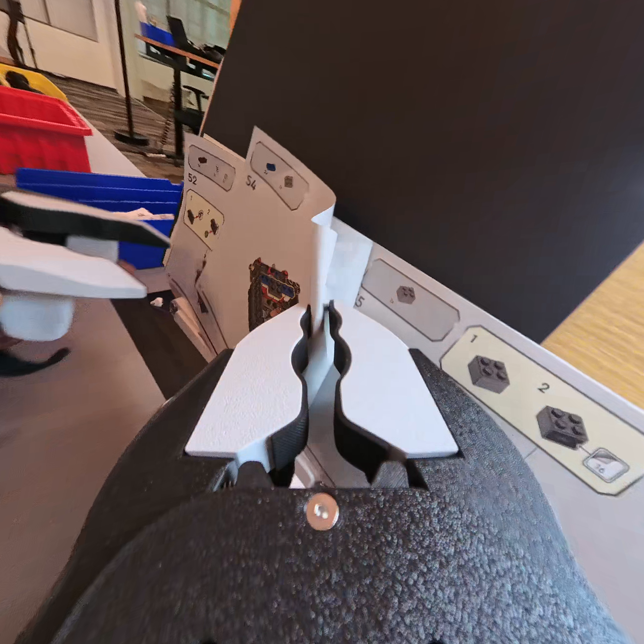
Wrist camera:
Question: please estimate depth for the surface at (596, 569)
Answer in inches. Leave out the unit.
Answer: 3.6

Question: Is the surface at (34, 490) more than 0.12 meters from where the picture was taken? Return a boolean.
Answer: True

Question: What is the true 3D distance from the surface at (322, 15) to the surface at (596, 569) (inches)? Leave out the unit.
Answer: 11.4

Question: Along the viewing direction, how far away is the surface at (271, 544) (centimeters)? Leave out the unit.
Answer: 4.5

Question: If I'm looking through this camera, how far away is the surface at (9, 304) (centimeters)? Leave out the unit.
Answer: 13.9

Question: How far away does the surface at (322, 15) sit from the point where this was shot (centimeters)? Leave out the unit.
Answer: 15.9

